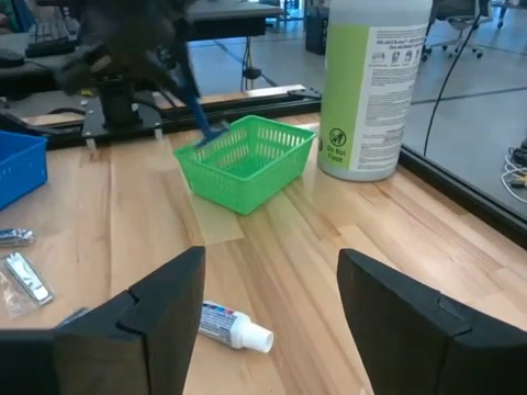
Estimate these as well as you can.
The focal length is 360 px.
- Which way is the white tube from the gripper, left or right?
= left
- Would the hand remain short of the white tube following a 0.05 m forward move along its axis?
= Yes
